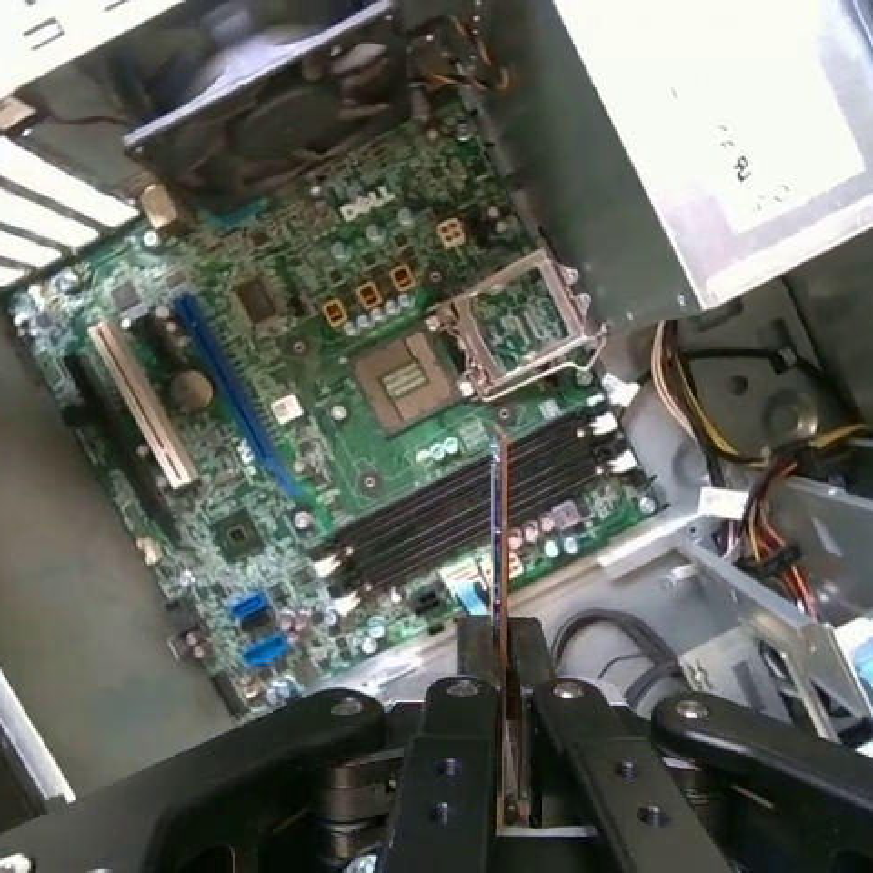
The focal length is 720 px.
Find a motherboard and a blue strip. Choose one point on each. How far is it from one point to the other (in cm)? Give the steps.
Motherboard: at (288, 377), depth ≈ 35.5 cm
Blue strip: at (186, 308), depth ≈ 34.3 cm
Difference across the image ≈ 5.6 cm
Depth difference = 35.5 - 34.3 = 1.2 cm
Distance = √(difference across the image² + depth difference²) = √(5.6² + 1.2²) = 5.7 cm
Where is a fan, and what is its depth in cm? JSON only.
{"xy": [255, 91], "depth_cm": 21.7}
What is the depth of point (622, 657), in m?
0.383
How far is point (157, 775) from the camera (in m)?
0.090
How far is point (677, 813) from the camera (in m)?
0.079
